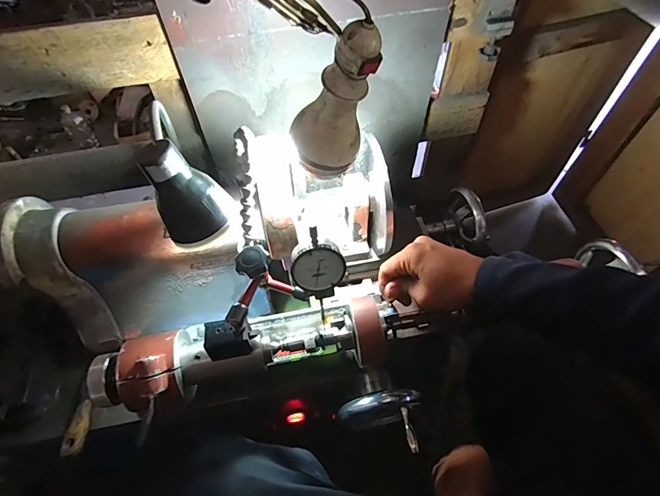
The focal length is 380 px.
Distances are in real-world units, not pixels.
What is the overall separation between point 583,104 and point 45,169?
1.440 meters

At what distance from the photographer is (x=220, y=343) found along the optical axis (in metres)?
0.405

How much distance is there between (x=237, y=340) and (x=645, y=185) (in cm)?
131.5

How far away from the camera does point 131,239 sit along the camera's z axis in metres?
0.509

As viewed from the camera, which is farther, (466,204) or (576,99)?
(576,99)

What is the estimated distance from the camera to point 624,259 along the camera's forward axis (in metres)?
0.453

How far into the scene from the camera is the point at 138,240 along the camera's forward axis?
0.510m

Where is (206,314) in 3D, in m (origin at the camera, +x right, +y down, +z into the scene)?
(-0.203, 0.110, 0.628)

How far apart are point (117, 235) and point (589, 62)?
1195mm

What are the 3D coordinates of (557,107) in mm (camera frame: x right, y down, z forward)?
(693, -428, 1157)

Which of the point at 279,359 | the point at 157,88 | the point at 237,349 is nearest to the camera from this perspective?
the point at 237,349

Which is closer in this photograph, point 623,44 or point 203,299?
point 203,299

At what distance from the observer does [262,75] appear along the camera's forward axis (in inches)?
25.72

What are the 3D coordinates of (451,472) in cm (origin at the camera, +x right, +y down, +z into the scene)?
(15.6, 28.7, 48.7)

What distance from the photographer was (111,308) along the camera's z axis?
0.586 meters

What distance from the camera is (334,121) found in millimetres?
375

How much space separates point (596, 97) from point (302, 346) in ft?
4.155

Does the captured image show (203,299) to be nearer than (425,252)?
No

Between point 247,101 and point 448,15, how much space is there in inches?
14.69

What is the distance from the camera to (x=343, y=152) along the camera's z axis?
394 millimetres

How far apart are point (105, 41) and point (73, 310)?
411 millimetres

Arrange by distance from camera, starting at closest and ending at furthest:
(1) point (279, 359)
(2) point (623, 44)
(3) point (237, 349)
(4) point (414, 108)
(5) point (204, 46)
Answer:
(3) point (237, 349), (1) point (279, 359), (5) point (204, 46), (4) point (414, 108), (2) point (623, 44)

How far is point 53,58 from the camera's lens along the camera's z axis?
58.2cm
